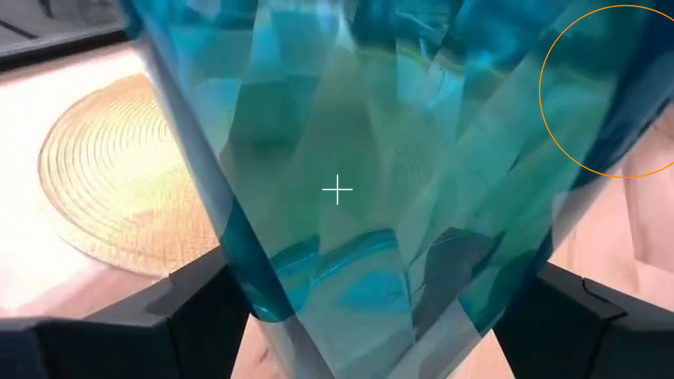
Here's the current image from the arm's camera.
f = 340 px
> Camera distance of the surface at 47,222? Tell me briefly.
The surface at 47,222 sits about 22.9 cm away.
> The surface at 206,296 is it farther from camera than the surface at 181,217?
No.
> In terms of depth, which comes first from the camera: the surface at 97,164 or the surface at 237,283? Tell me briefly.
The surface at 237,283 is the nearer one.
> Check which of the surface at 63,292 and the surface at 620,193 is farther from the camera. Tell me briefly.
Farther: the surface at 620,193
